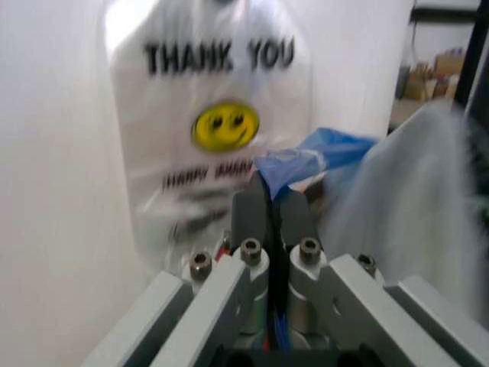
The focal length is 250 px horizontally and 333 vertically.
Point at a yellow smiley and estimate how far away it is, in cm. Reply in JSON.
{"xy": [228, 125], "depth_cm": 41.6}
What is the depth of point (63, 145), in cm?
34.4
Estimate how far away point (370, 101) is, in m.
0.618
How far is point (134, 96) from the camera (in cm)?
33.7
